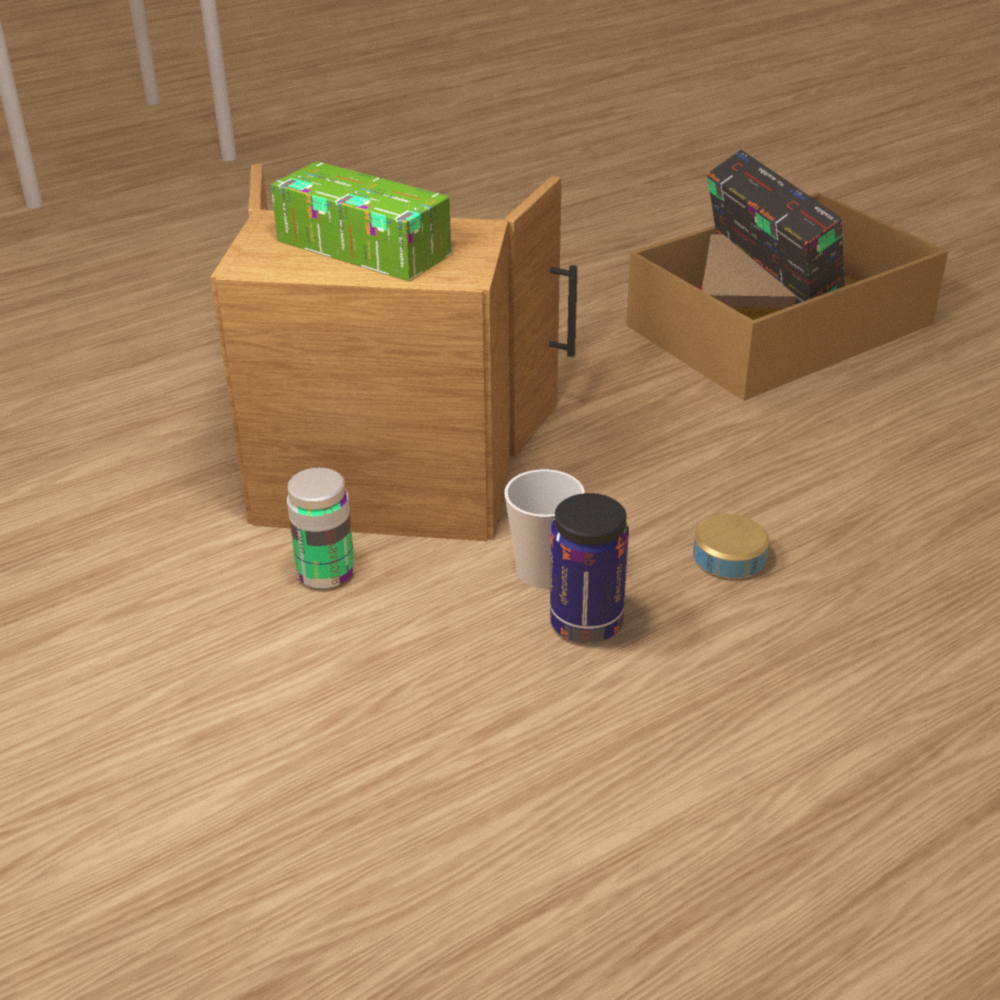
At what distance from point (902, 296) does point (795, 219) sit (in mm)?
244

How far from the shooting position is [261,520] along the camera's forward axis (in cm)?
158.2

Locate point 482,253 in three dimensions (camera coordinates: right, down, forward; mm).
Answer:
(-19, -270, 1438)

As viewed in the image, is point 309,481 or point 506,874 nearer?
point 506,874

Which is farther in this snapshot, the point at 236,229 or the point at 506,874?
the point at 236,229

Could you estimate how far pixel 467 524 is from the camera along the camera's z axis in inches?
60.95

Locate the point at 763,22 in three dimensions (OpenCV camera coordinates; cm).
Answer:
(64.1, -116.2, 319.9)

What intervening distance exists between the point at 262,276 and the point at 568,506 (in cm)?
40.7

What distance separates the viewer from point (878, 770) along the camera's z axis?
1.266 m

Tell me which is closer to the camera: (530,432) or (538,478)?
(538,478)

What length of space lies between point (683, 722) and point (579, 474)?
44.1 cm

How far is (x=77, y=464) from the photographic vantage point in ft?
5.570

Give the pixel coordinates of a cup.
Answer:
[536,527]

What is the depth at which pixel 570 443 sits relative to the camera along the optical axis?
1726 mm

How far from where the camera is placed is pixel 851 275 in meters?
2.072

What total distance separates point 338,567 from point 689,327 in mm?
667

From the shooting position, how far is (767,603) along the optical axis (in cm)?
146.5

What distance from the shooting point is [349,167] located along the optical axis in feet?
8.164
